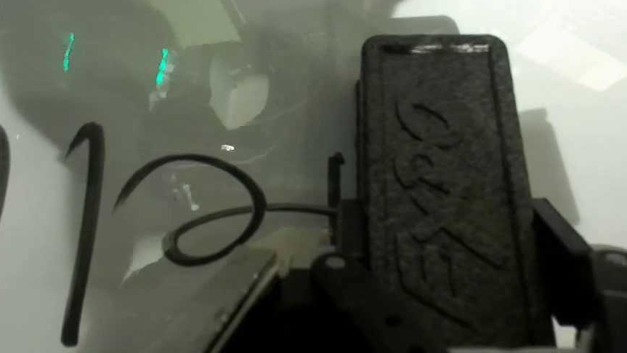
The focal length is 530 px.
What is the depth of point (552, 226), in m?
0.144
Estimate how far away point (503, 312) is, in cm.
14.1
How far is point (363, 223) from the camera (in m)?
0.148
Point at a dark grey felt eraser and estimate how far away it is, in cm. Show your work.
Position in the image: (442, 177)
Opposite edges: (364, 205), (526, 179)
Size in pixels = sqrt((526 - 364)^2 + (205 - 179)^2) = 164 px
Physical size: about 5.0 cm
Depth = focal length * physical size / size in pixels = 530 * 5.0 / 164 = 16.2 cm
